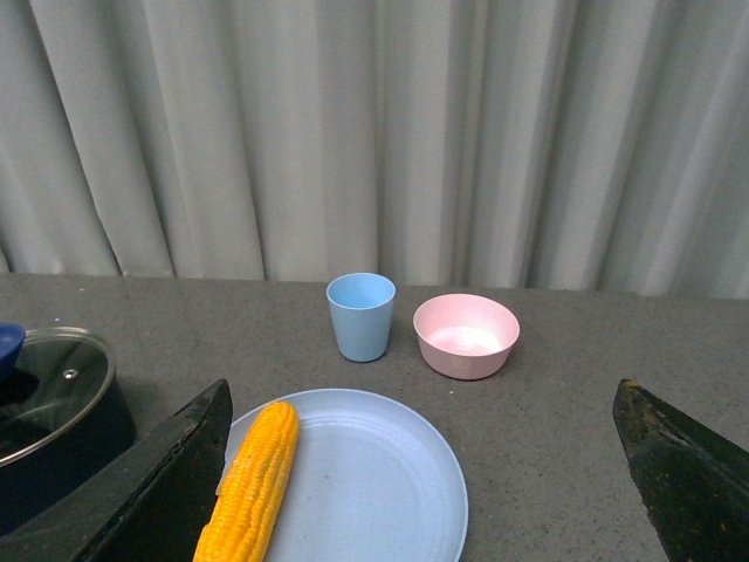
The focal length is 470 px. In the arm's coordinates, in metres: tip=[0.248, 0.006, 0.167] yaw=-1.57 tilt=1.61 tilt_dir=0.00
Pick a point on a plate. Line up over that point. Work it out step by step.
Plate: pixel (363, 480)
Spot straight below the gripper: below the picture
Offset right in the picture ≈ -0.026 m
Offset up in the picture ≈ 0.196 m
Picture right, in the arm's axes = (cos(yaw), sin(yaw)) = (cos(-1.57), sin(-1.57)) = (0.001, -1.000)
Picture up, in the arm's axes = (-sin(yaw), cos(yaw)) = (1.000, 0.001)
Move = offset right × picture right + offset up × picture up = -0.026 × (0.001, -1.000) + 0.196 × (1.000, 0.001) = (0.196, 0.026) m
Goal = tip + move = (0.248, 0.006) + (0.196, 0.026) = (0.444, 0.032) m
Distance to move = √(0.196² + 0.026²) = 0.198 m
Lined up before the move (within 0.02 m)? 0.198 ≥ 0.02, so no
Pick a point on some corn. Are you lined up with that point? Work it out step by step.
Corn: pixel (252, 480)
Spot straight below the gripper: below the picture
Offset right in the picture ≈ -0.106 m
Offset up in the picture ≈ 0.161 m
Picture right, in the arm's axes = (cos(yaw), sin(yaw)) = (cos(-1.57), sin(-1.57)) = (0.001, -1.000)
Picture up, in the arm's axes = (-sin(yaw), cos(yaw)) = (1.000, 0.001)
Move = offset right × picture right + offset up × picture up = -0.106 × (0.001, -1.000) + 0.161 × (1.000, 0.001) = (0.161, 0.106) m
Goal = tip + move = (0.248, 0.006) + (0.161, 0.106) = (0.409, 0.112) m
Distance to move = √(0.161² + 0.106²) = 0.193 m
Lined up (within 0.02 m)? 0.193 ≥ 0.02, so no
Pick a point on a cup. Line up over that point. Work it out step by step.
Cup: pixel (359, 314)
Spot straight below the gripper: below the picture
Offset right in the picture ≈ -0.031 m
Offset up in the picture ≈ 0.346 m
Picture right, in the arm's axes = (cos(yaw), sin(yaw)) = (cos(-1.57), sin(-1.57)) = (0.001, -1.000)
Picture up, in the arm's axes = (-sin(yaw), cos(yaw)) = (1.000, 0.001)
Move = offset right × picture right + offset up × picture up = -0.031 × (0.001, -1.000) + 0.346 × (1.000, 0.001) = (0.346, 0.031) m
Goal = tip + move = (0.248, 0.006) + (0.346, 0.031) = (0.594, 0.037) m
Distance to move = √(0.346² + 0.031²) = 0.347 m
Lined up before the move (within 0.02 m)? 0.347 ≥ 0.02, so no
